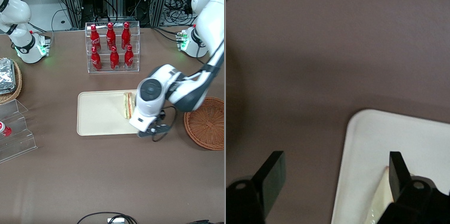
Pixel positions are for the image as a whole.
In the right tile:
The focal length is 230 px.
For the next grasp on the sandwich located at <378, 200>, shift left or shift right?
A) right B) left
A)
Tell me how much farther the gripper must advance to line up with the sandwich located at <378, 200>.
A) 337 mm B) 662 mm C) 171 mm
C)
